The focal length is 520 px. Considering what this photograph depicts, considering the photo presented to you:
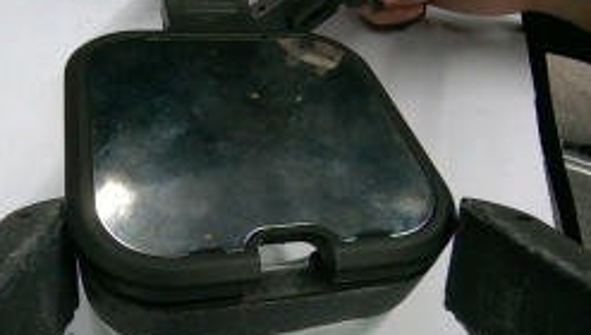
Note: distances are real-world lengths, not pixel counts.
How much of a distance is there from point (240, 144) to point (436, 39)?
9.43 inches

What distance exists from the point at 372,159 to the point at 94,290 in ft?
0.214

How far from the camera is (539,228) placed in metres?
0.092

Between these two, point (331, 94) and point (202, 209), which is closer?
point (202, 209)

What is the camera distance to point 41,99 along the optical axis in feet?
0.736

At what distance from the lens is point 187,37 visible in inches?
4.64

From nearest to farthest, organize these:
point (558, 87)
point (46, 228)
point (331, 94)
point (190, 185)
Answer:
point (46, 228) → point (190, 185) → point (331, 94) → point (558, 87)

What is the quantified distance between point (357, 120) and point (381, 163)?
0.045 feet

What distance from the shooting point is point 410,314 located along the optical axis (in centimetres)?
19.2

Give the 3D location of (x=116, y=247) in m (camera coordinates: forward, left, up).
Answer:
(0.087, 0.032, -0.014)

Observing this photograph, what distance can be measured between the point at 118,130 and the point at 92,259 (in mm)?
27

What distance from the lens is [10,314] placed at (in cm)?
6.5

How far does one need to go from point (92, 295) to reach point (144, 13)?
23.7 centimetres

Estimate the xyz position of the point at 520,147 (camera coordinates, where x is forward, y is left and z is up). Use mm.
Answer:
(270, -107, 9)

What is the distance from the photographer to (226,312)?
93 millimetres

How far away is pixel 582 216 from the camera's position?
1.185 meters

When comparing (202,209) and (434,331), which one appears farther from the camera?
(434,331)

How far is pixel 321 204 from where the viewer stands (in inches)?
4.11

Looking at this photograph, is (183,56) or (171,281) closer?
(171,281)

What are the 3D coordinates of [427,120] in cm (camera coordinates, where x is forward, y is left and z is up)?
(26.9, -6.3, 2.2)

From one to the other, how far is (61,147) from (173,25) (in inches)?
4.08

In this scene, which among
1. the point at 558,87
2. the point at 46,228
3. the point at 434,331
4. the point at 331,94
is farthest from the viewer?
the point at 558,87

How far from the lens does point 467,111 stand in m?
0.281
